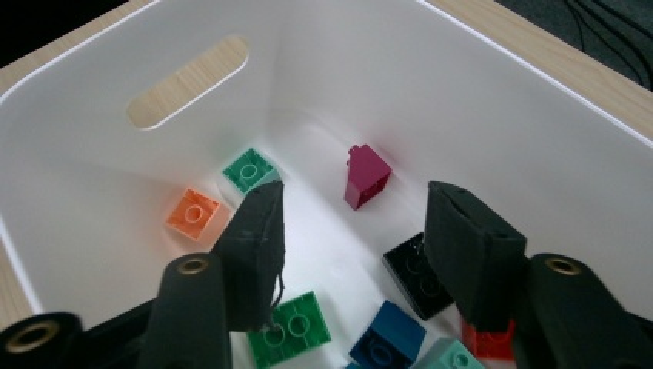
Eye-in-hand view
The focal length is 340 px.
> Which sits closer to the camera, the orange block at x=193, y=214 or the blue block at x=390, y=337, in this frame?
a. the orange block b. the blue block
b
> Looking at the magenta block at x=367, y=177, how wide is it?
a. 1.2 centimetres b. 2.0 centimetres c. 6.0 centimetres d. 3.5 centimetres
d
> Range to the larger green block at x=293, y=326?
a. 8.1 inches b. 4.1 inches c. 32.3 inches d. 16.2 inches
a
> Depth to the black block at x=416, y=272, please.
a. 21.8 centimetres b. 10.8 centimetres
a
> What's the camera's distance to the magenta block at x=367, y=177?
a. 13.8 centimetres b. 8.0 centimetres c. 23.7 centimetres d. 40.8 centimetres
c
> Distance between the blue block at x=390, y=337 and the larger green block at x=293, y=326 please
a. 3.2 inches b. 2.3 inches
b
